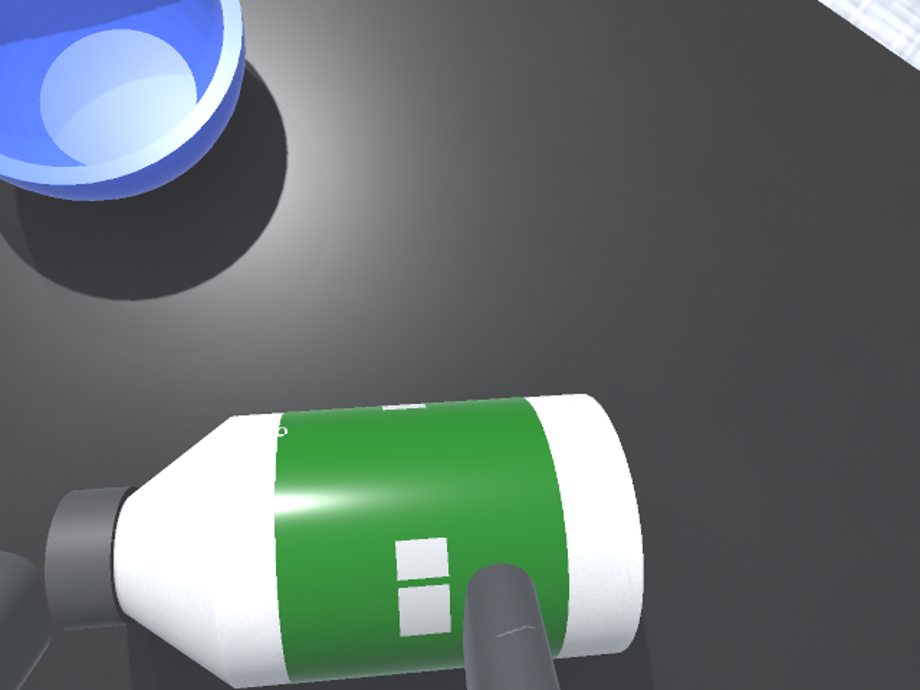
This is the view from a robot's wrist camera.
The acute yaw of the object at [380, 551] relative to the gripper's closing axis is 5 degrees.
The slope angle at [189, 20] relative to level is 55 degrees.
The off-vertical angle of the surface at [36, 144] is 41 degrees.
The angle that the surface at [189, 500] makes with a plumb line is 48 degrees.
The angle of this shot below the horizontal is 77 degrees.
